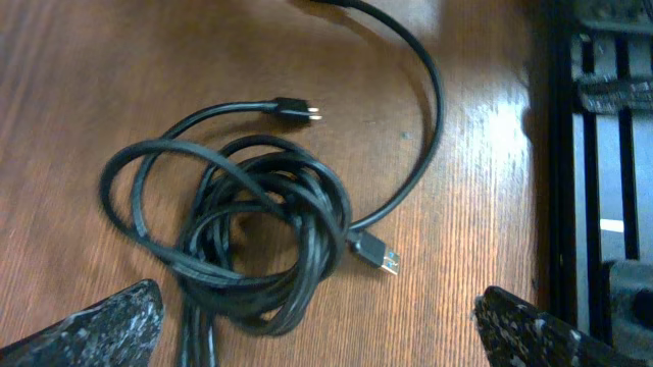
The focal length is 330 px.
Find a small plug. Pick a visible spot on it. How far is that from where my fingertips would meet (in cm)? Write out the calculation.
Where the fingertips would meet: at (323, 301), depth: about 9.5 cm
Small plug: at (293, 110), depth: about 19.7 cm
Forward = object depth - fingertip depth = 19.7 - 9.5 = 10.2 cm
Right of the fingertips: about -1.9 cm
Down from the fingertips: about -7.7 cm
Distance = sqrt(forward^2 + right^2 + down^2) = sqrt(10.2^2 + (-1.9)^2 + (-7.7)^2) = 12.9 cm
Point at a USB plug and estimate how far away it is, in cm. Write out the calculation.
Location: (370, 249)
Opposite edges: (367, 262), (381, 241)
Span in pixels = sqrt((381 - 367)^2 + (262 - 241)^2) = 25 px
Real span: about 1.4 cm
Depth = focal length * real span / span in pixels = 330 * 1.4 / 25 = 18.5 cm
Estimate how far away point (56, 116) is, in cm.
20.2
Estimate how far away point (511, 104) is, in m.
0.209
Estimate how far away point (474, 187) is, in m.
0.199
